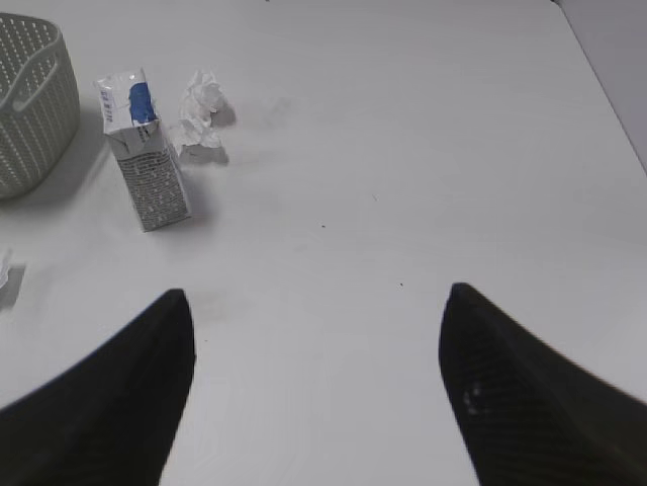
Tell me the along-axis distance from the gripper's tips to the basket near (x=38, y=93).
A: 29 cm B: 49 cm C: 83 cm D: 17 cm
A: 29 cm
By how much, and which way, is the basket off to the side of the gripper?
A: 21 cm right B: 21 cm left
B: 21 cm left
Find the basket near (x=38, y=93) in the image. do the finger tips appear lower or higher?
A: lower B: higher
A: lower
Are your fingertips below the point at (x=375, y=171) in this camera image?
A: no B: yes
B: yes
